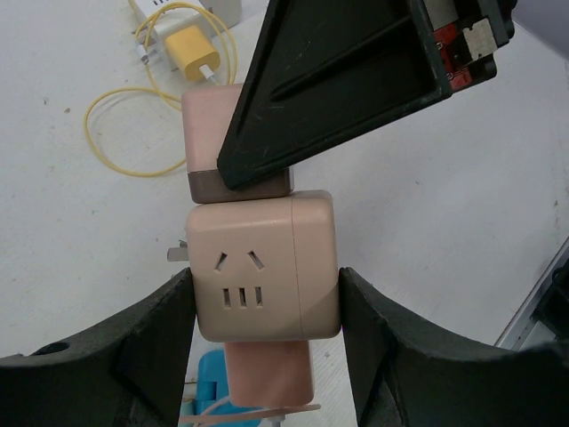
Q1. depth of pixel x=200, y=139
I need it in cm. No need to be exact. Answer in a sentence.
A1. Pixel x=200, y=139 sits 13 cm from the camera.

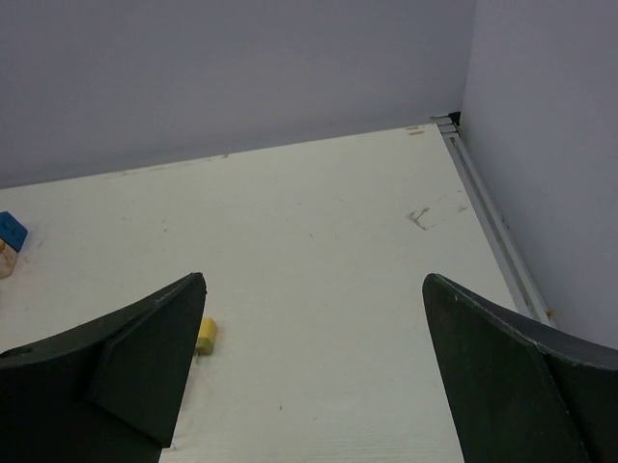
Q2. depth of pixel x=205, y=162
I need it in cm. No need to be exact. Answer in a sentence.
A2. Pixel x=205, y=162 sits 81 cm from the camera.

